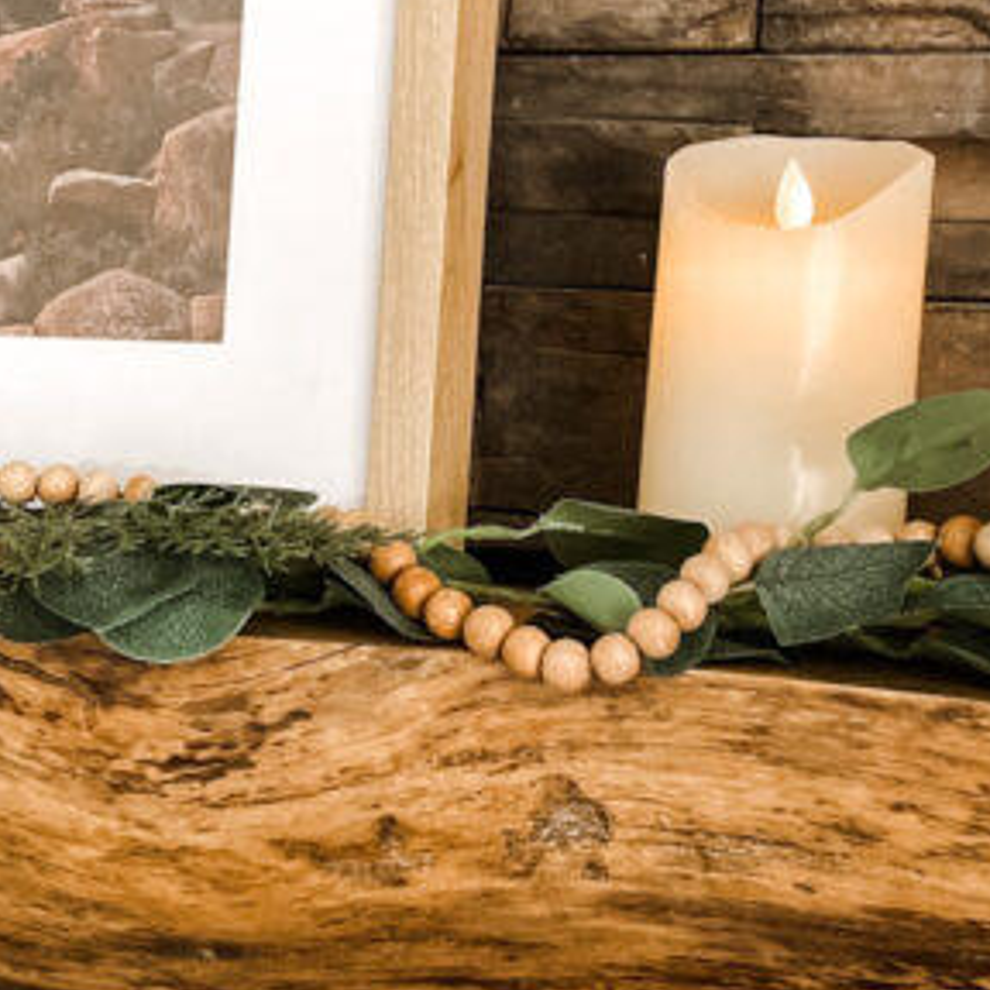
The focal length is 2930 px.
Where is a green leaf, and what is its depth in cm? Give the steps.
Pixel: (156, 603)
Opposite edges: (39, 596), (259, 603)
Size in the image = √((259 - 39)² + (603 - 596)²) = 220 px
Physical size ≈ 5.8 cm
Distance = focal length × physical size / size in the image = 2930 × 5.8 / 220 = 77.2 cm
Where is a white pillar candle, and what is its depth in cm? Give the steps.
Pixel: (782, 324)
Opposite edges: (730, 520), (830, 142)
Size in the image = √((830 - 730)² + (520 - 142)²) = 391 px
Physical size ≈ 10.8 cm
Distance = focal length × physical size / size in the image = 2930 × 10.8 / 391 = 80.9 cm
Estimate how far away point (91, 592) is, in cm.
78.6
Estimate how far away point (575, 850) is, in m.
0.760
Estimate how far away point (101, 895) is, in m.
0.819
